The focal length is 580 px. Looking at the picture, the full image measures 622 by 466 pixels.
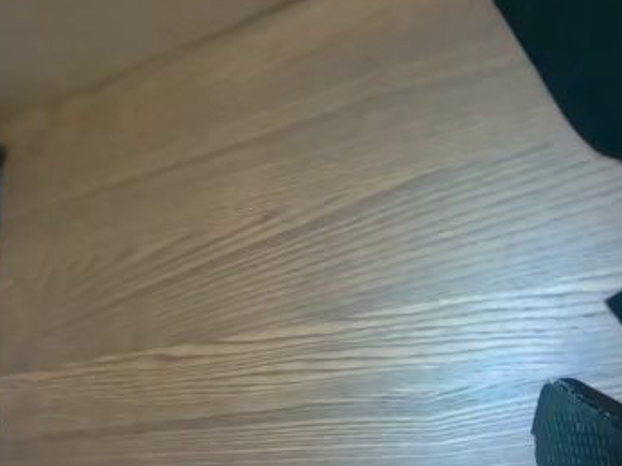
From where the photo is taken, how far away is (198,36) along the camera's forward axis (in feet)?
2.348

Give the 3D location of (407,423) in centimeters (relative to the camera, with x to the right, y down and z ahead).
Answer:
(7.9, 15.7, 50.2)

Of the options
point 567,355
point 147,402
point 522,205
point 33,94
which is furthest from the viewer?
point 33,94

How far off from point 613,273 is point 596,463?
1.438 feet

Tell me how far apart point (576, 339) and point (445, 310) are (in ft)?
0.330

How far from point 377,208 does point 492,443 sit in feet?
0.725

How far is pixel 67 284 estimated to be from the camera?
0.685 m

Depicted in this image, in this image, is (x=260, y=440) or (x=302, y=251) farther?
(x=302, y=251)

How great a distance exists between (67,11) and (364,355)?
0.493 meters

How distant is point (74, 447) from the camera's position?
2.024 feet

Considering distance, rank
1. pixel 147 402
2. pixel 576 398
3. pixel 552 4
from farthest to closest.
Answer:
pixel 147 402 > pixel 552 4 > pixel 576 398

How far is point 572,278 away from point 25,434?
1.923ft

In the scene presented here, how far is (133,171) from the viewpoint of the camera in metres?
0.697

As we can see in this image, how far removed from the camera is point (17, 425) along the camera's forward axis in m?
0.655

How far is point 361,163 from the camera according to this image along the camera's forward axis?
0.584m

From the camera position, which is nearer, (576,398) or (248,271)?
(576,398)

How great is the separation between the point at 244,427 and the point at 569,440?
0.496 m

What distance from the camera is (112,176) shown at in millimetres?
707

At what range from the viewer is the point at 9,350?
2.265ft

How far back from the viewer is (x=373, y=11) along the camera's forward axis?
0.629m

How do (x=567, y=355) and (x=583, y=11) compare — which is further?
(x=583, y=11)

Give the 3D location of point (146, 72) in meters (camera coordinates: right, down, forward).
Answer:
(-0.217, -0.211, 0.737)

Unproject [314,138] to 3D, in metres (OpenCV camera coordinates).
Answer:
(0.002, -0.100, 0.612)
